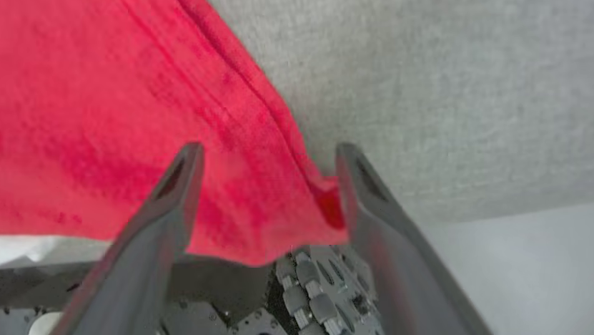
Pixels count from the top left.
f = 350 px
please estimate depth for the spot at pixel column 14, row 37
Tell me briefly.
Answer: The spot at pixel column 14, row 37 sits about 116 millimetres away.
Depth of the spot at pixel column 6, row 40 from the viewer? Tell me briefly.
Answer: Looks like 116 millimetres.
how far away is the spot at pixel column 245, row 21 from the camera in this shot
Tell me briefly.
Answer: The camera is 115 millimetres from the spot at pixel column 245, row 21.
Quick one: depth of the spot at pixel column 279, row 11? Tell me briefly.
Answer: Approximately 113 millimetres.
